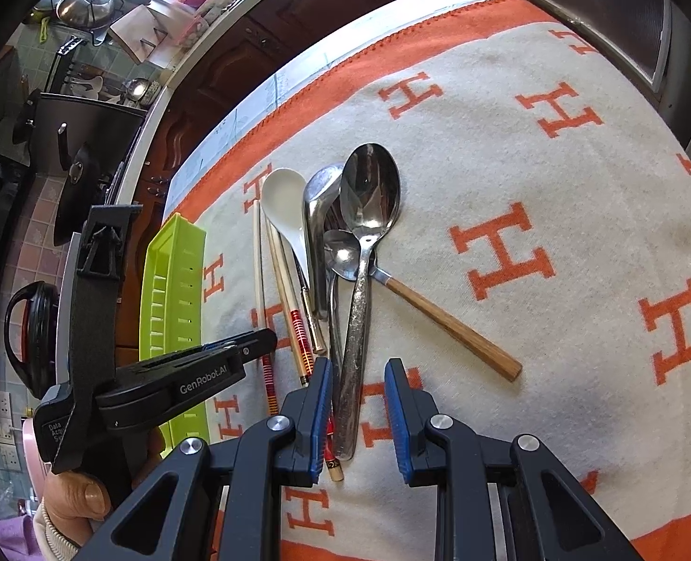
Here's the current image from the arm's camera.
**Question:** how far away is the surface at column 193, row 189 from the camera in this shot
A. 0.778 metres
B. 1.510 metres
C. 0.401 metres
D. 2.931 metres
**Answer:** C

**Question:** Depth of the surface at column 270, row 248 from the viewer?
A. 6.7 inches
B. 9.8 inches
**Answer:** B

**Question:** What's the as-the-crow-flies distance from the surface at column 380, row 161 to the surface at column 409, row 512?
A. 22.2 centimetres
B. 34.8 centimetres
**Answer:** A

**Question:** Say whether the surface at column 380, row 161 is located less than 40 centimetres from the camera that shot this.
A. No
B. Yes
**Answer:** B

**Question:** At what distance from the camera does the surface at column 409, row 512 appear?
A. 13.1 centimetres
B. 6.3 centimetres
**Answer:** A

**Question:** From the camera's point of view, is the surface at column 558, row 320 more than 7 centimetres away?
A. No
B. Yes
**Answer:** B

